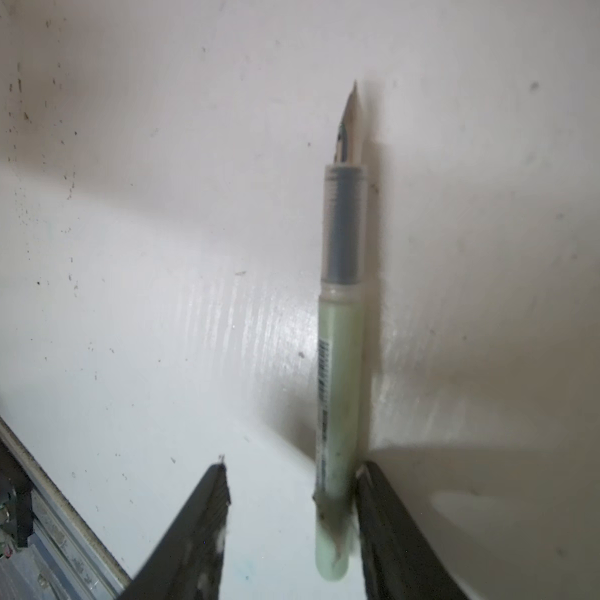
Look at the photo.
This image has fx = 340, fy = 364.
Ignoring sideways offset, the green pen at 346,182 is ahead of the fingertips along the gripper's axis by 2.1 cm.
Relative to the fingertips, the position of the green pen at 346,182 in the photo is higher.
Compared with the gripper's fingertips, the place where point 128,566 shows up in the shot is lower.
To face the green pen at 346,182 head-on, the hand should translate 1.4 cm to the right and 7.3 cm up.
